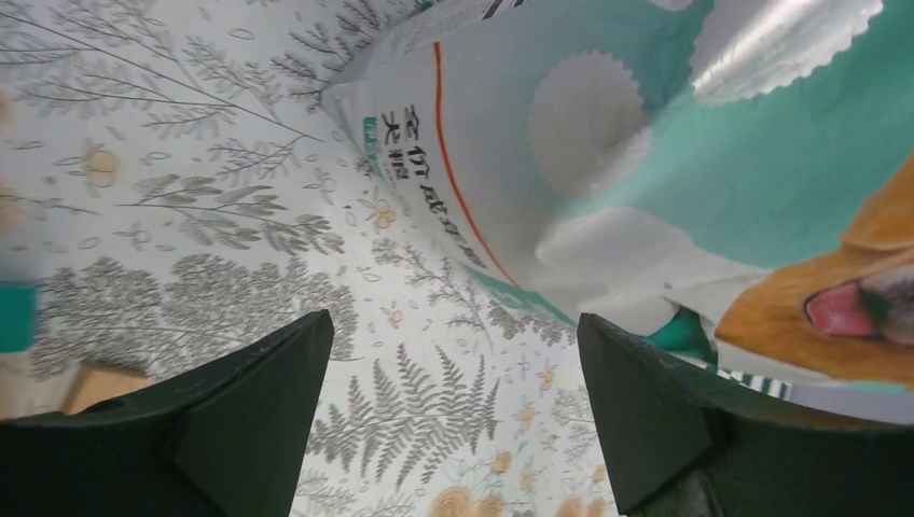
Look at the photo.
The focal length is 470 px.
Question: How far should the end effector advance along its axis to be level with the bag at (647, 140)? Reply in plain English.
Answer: Counting only the direction the gripper points, the bag at (647, 140) is ahead of the jaw tips by 0.027 m.

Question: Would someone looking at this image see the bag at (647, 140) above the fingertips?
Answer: Yes.

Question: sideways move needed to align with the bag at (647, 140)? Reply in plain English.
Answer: Relative to the jaws, the side-to-side position of the bag at (647, 140) is 0.054 m to the right.

